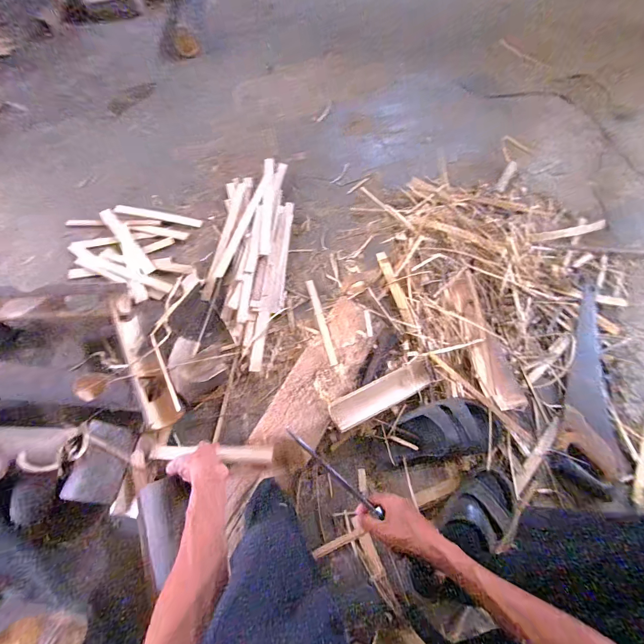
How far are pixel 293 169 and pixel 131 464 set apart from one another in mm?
850

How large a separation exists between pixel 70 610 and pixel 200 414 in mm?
339

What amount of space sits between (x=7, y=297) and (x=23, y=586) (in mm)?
519

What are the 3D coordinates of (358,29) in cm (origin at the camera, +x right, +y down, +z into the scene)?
(12.0, -97.4, 108.4)

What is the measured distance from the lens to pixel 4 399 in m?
0.626

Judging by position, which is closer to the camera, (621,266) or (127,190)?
(621,266)

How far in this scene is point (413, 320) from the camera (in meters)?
0.739

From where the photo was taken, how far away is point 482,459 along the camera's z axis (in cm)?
61.9

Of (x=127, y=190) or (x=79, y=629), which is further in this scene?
(x=127, y=190)

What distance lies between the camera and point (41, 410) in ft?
2.163

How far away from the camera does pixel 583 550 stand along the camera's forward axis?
1.876ft

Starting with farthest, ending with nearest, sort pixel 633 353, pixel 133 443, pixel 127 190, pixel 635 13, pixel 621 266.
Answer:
pixel 635 13, pixel 127 190, pixel 621 266, pixel 633 353, pixel 133 443

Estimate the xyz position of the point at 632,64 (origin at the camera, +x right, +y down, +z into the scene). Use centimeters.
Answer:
(109.1, -90.2, 114.2)

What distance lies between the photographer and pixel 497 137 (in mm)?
1009

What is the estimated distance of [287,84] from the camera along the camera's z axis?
113.2 centimetres

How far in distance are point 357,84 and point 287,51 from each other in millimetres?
264

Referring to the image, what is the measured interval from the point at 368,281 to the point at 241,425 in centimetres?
44.0

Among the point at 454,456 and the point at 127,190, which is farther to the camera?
the point at 127,190

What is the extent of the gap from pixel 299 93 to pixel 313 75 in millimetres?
81

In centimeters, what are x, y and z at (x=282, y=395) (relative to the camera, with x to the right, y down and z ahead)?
(-7.9, 14.6, 64.9)

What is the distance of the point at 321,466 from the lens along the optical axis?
0.638 m

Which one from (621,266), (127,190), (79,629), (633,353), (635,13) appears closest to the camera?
(79,629)

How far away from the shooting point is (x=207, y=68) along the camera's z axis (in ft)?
3.644
